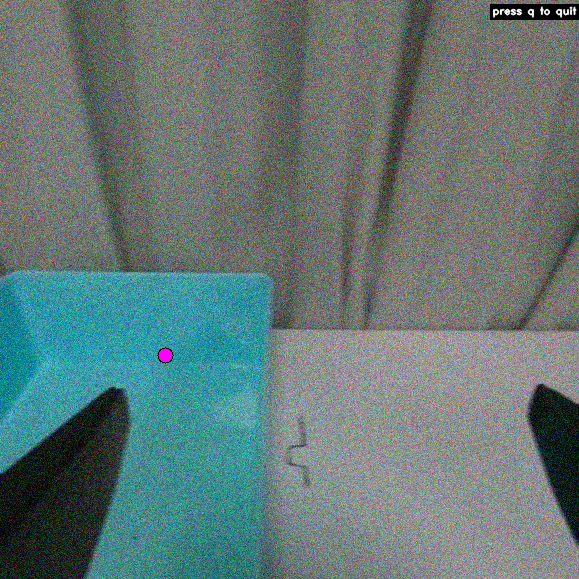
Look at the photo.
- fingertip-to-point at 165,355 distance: 410 mm
